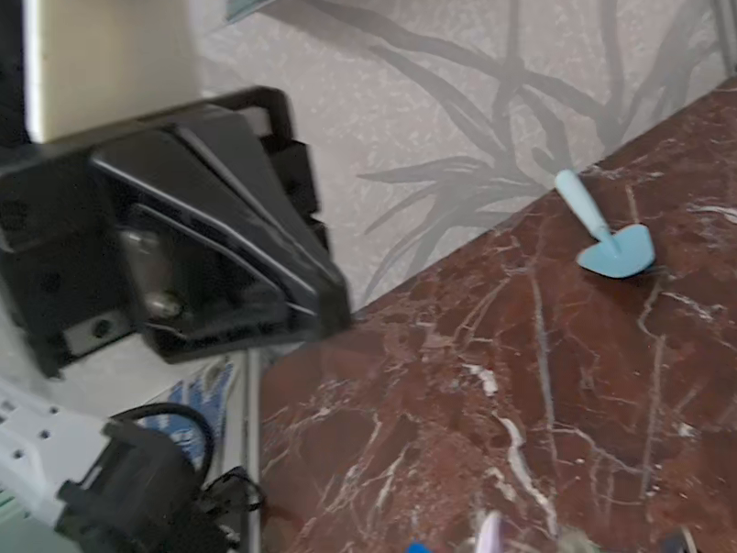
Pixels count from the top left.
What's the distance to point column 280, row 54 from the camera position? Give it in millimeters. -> It's 701 mm away.
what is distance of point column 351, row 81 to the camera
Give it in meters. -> Estimated at 0.72 m.
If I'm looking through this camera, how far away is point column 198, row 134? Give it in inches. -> The camera is 8 in from point column 198, row 134.
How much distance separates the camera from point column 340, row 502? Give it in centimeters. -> I'd say 55 cm.
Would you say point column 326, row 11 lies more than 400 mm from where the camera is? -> Yes
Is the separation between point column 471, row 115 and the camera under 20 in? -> No
